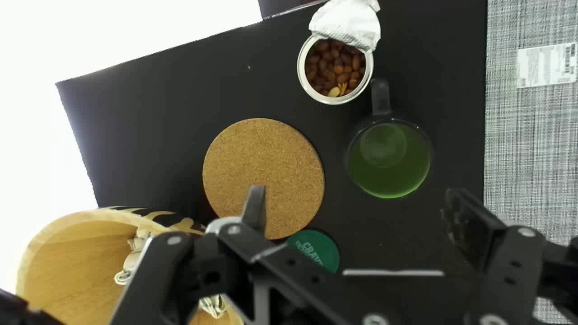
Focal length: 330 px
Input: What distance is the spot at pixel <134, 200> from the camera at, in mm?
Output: 549 mm, roughly.
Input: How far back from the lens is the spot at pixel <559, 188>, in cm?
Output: Roughly 41.4 cm.
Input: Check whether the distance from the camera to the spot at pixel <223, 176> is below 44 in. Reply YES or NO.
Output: YES
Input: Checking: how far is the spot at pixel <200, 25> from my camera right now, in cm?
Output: Somewhere near 46.2 cm.
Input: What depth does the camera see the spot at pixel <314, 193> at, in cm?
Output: 47.6 cm, roughly.
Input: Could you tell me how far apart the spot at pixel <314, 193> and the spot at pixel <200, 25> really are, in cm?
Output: Estimated: 28.6 cm.
